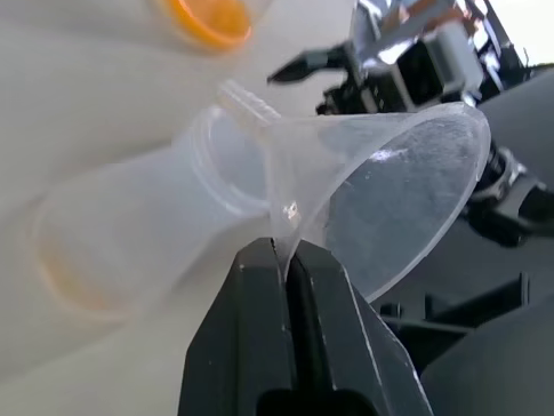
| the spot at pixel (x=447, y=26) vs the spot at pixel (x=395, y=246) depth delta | 0.174 m |
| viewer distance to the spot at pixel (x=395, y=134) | 0.085 m |
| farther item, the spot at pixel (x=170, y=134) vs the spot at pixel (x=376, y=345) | The spot at pixel (x=170, y=134) |
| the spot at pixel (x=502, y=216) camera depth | 0.442 m |
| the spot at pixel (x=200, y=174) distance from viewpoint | 0.314 m |
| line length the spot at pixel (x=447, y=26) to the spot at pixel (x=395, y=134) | 0.267 m |
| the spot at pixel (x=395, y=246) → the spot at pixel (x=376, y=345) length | 0.077 m |
